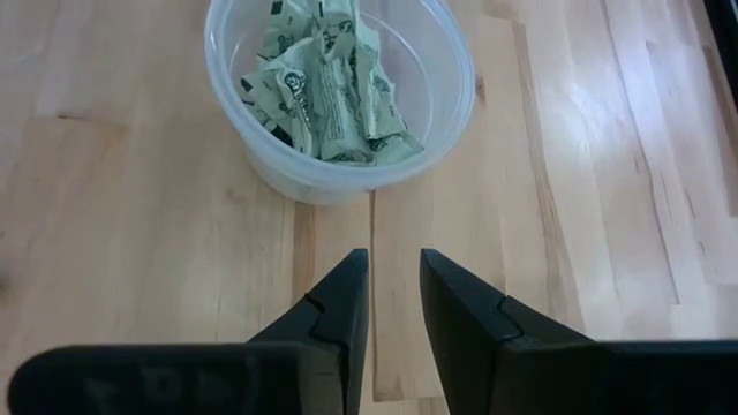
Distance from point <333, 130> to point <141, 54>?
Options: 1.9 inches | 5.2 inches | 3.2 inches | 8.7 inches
5.2 inches
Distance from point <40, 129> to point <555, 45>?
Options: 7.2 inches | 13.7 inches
13.7 inches
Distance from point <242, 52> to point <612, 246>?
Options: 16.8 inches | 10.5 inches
10.5 inches
